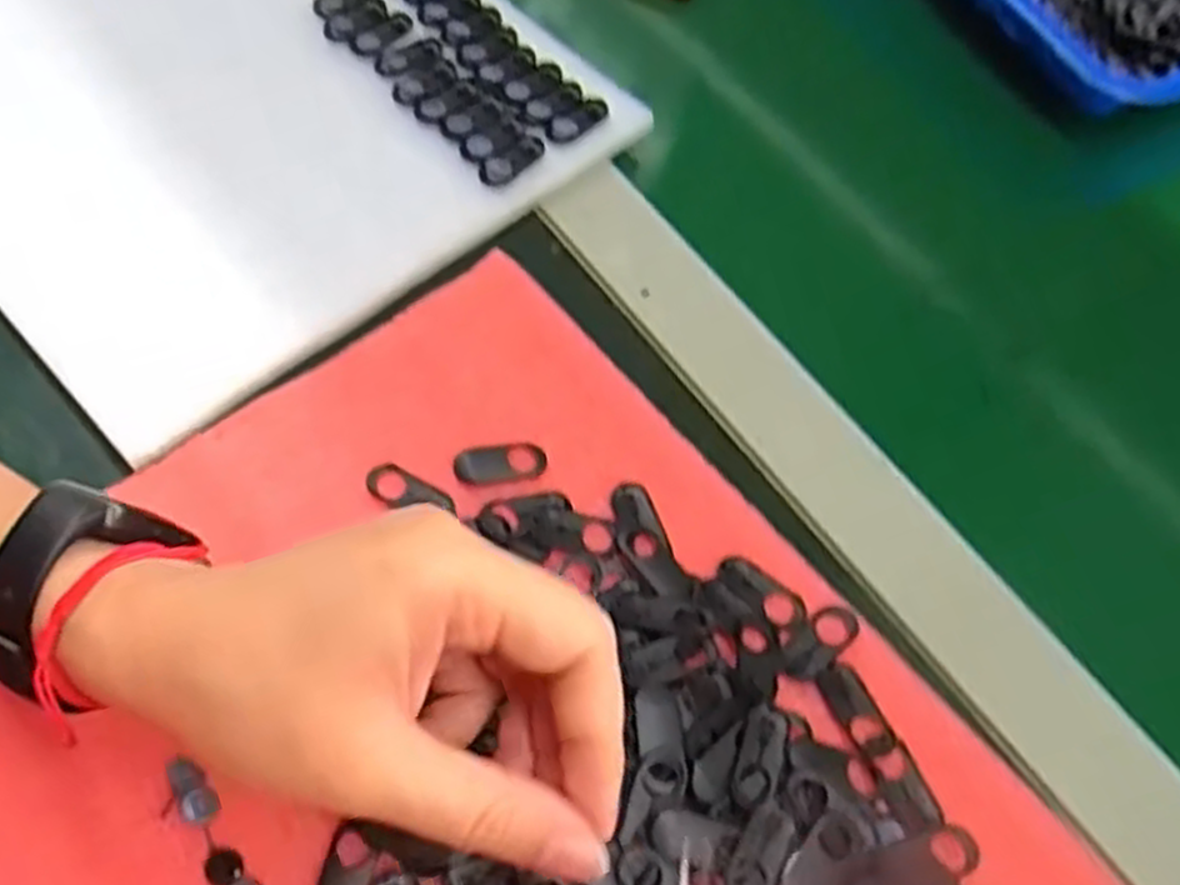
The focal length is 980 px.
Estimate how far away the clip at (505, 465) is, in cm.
34.0
